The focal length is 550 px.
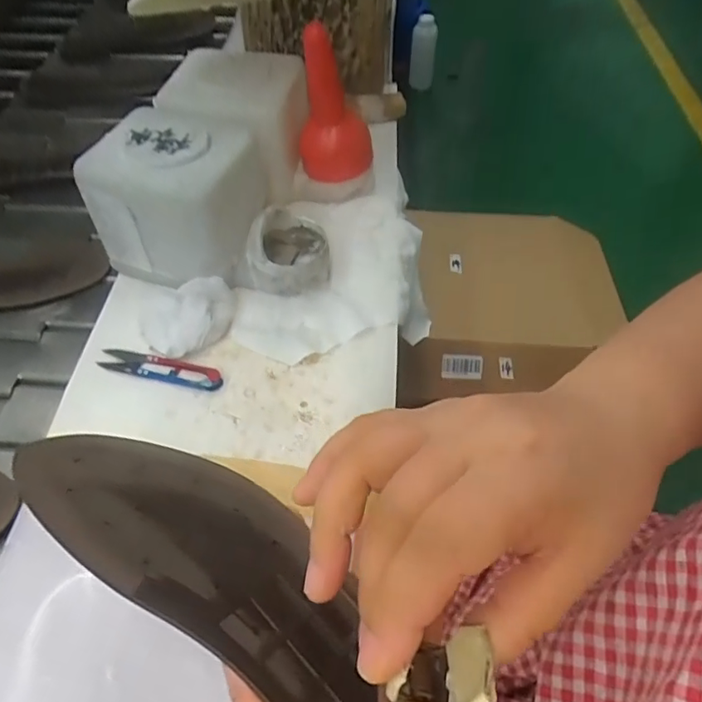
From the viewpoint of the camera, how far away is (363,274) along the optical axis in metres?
0.51

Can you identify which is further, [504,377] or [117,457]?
[504,377]

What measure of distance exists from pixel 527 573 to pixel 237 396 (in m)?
0.28

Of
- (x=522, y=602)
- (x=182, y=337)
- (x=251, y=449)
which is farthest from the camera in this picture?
(x=182, y=337)

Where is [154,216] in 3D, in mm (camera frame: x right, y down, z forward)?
(-154, -105, 435)

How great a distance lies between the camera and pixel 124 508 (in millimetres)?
237

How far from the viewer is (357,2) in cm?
55.9

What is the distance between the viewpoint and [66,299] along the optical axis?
0.55 metres

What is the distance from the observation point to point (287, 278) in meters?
0.47

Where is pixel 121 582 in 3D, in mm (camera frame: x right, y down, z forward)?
(-86, 86, 207)

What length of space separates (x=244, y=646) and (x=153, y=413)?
0.805 ft

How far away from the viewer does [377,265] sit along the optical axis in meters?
0.52

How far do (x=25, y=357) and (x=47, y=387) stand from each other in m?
0.05

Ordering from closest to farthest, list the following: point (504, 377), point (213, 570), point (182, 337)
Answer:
point (213, 570) < point (182, 337) < point (504, 377)

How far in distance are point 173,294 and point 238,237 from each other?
0.242 feet

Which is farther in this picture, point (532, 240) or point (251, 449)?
point (532, 240)

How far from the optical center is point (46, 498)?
0.749 ft

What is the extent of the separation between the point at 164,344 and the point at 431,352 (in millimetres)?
346

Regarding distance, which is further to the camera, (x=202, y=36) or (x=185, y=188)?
(x=202, y=36)

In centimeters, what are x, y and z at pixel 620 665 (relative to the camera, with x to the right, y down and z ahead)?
(11.4, 13.3, 23.4)

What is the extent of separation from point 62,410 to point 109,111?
0.48 metres

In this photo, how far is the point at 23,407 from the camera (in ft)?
1.59

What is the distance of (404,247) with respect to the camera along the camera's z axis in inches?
20.86
